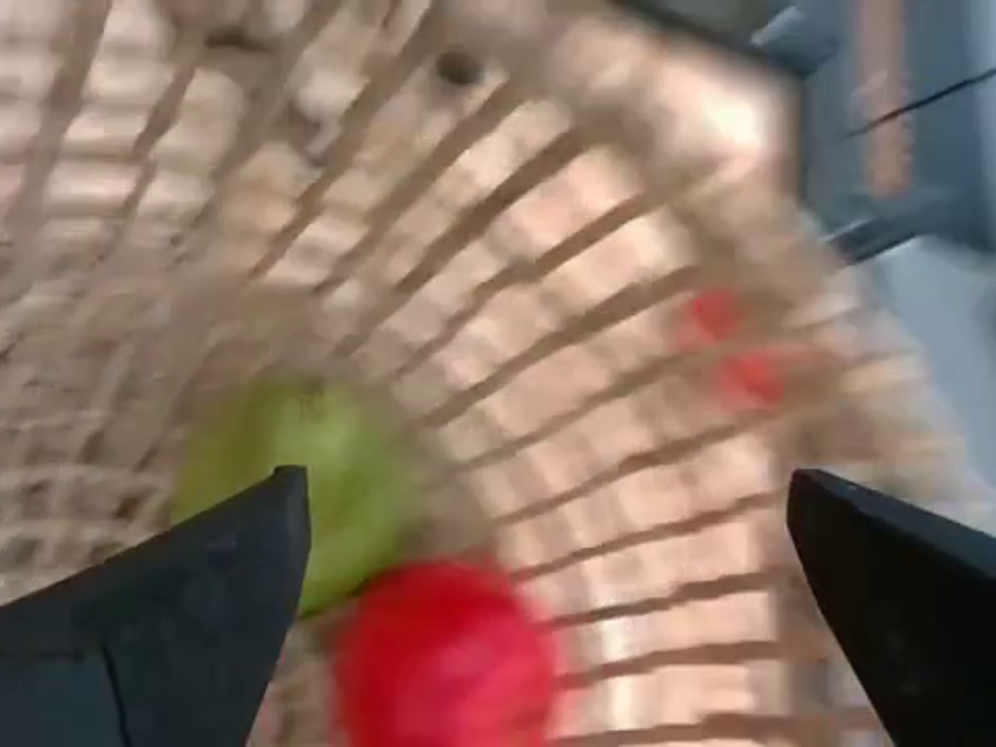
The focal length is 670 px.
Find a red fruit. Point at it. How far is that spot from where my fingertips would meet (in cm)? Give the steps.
Where the fingertips would meet: at (562, 493), depth ≈ 10.9 cm
Red fruit: at (443, 654), depth ≈ 21.1 cm
Forward = object depth − fingertip depth = 21.1 − 10.9 = 10.2 cm
Right of the fingertips ≈ -2.7 cm
Down from the fingertips ≈ 6.8 cm
Total distance = √(forward² + right² + down²) = √(10.2² + (-2.7)² + 6.8²) = 12.6 cm
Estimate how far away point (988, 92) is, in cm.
201.4
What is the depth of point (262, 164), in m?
0.20
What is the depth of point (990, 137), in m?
1.96
